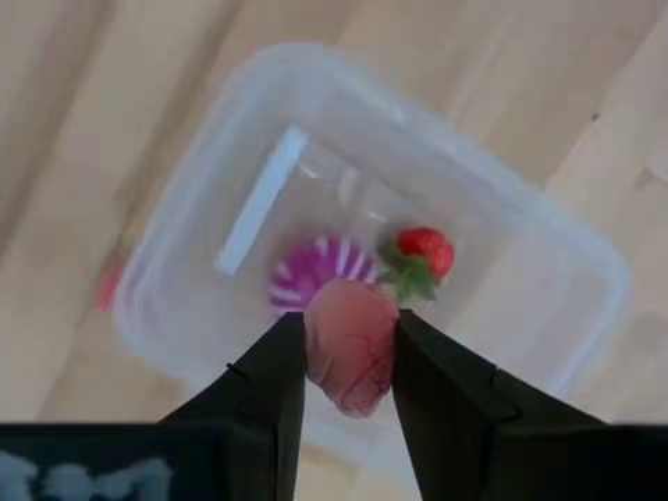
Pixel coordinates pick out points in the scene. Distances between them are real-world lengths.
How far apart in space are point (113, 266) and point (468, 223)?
0.192m

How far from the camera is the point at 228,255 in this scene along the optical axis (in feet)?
0.764

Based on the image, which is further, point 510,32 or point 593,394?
point 593,394

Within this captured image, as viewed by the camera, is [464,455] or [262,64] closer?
[464,455]

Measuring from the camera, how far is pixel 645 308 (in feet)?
0.967

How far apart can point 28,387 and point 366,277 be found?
0.622 ft

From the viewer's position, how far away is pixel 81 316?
0.737 ft

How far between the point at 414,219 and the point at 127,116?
155mm

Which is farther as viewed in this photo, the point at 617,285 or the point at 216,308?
the point at 617,285

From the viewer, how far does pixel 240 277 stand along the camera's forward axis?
0.777 ft

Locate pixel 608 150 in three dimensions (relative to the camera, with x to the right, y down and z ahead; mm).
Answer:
(155, -56, 263)

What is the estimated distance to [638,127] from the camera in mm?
263

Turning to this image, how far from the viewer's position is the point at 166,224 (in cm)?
22.3

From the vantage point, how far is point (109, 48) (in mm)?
199

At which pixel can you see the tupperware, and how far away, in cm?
(551, 334), 28.6 cm

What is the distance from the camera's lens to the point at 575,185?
0.264 metres

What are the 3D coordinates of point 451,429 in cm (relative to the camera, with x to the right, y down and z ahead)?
(1.8, 2.7, 7.0)

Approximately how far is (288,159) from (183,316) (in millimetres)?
101
